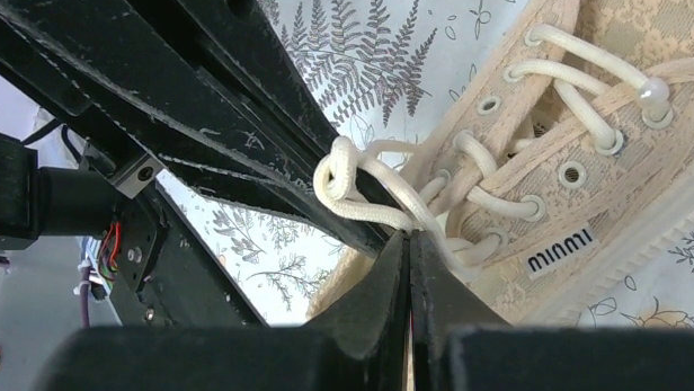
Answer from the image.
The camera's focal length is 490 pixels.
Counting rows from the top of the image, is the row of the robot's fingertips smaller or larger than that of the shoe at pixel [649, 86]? Larger.
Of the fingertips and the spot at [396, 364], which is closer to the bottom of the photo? The spot at [396, 364].
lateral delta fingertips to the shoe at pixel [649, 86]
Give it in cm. 6.9cm to the right.
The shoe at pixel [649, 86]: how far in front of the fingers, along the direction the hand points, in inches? 1.2in.
